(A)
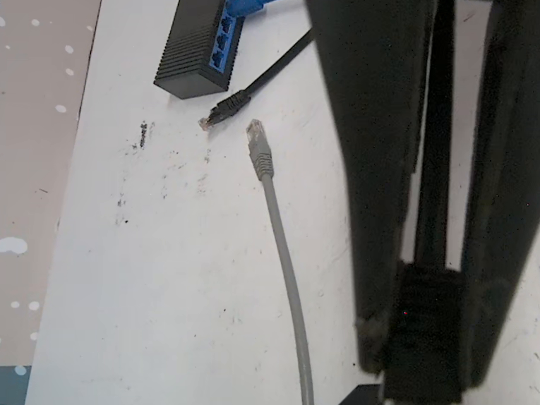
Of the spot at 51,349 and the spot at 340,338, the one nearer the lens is the spot at 340,338.
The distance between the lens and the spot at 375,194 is 6.4 cm.
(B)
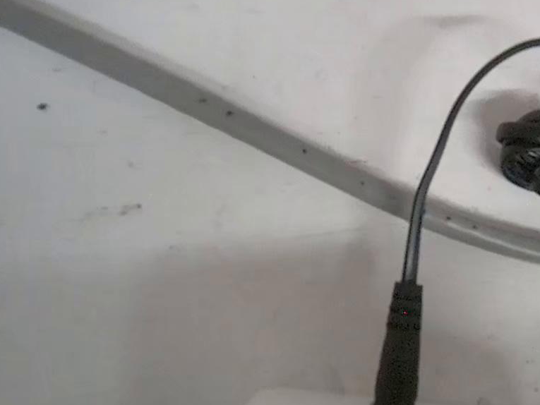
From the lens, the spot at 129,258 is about 11.3 cm away.
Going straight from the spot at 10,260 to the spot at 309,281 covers 5.9 cm.
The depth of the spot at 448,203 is 10.9 cm.
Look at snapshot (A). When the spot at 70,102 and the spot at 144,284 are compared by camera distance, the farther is the spot at 70,102.
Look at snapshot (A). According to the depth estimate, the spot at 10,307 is 58.4 cm from the camera.
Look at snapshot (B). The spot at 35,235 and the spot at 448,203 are 8.8 cm apart.
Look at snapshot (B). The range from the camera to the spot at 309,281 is 10.9 cm.
